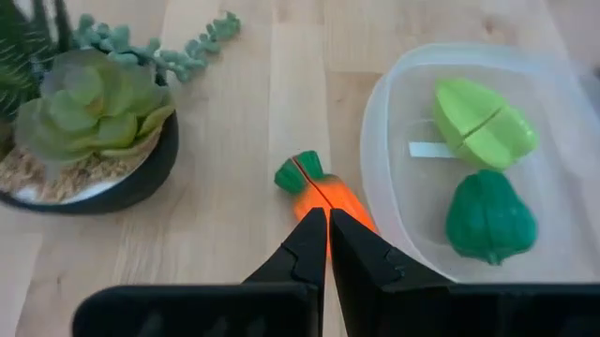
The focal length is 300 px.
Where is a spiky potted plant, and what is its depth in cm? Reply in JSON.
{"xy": [88, 118], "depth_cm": 14.3}
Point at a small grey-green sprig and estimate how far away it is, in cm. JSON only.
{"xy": [95, 36], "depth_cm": 16.9}
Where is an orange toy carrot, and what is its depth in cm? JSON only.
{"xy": [317, 188], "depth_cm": 18.3}
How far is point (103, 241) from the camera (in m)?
0.195
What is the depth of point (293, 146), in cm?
23.1
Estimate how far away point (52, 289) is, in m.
0.183
